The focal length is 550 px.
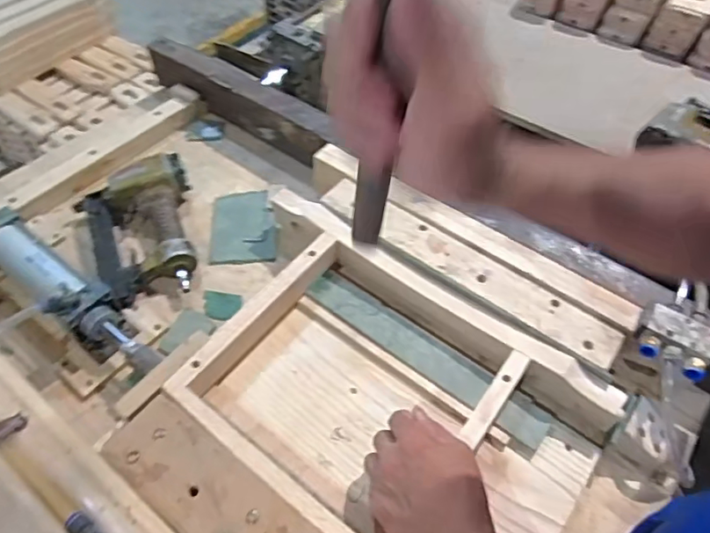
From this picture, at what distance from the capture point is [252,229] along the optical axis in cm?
78.8

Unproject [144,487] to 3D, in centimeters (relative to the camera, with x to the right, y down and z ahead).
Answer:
(-19.2, 20.1, 50.4)

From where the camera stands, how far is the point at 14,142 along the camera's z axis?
1525 millimetres

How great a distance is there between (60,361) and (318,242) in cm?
33.9

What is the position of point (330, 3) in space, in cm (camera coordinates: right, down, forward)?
(-4.5, -48.6, 100.0)

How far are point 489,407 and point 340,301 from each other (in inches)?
8.74

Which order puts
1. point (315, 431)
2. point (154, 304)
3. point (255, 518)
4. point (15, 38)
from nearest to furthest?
point (255, 518) < point (315, 431) < point (154, 304) < point (15, 38)

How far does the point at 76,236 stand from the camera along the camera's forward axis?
774mm

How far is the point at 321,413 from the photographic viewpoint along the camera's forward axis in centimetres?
61.0

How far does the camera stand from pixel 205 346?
23.38 inches

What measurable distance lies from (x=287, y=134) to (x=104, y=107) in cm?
93.8

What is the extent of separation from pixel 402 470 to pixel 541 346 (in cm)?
22.7

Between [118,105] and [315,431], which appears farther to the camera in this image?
[118,105]

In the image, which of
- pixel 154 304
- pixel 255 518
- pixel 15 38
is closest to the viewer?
pixel 255 518

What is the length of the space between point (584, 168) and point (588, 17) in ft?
2.377

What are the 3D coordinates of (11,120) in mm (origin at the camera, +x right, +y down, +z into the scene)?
(-935, -396, 1474)

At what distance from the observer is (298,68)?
936 millimetres

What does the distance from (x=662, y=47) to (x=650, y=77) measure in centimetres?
9.0

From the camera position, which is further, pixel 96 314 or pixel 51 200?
pixel 51 200

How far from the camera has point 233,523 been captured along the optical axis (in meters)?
0.490

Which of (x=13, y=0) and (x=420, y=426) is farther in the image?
(x=13, y=0)

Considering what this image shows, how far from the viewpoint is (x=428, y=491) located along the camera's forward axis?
0.468 m

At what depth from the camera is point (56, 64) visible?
1.594 m
